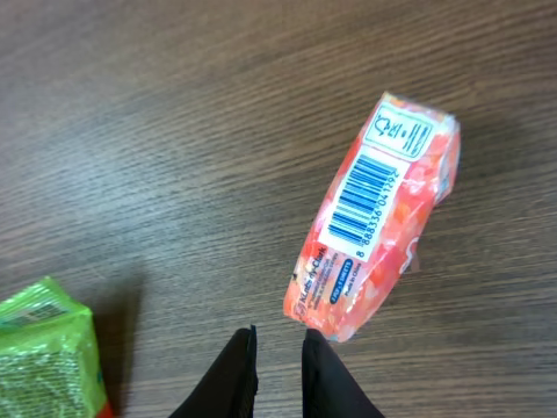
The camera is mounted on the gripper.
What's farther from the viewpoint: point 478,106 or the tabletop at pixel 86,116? It would be the tabletop at pixel 86,116.
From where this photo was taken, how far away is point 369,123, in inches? Roughly 4.3 in.
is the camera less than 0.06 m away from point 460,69 No
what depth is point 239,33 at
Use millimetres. 175 mm or so.
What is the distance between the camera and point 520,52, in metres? Maybe 0.144 m.
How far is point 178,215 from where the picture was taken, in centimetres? 18.4 cm, roughly.
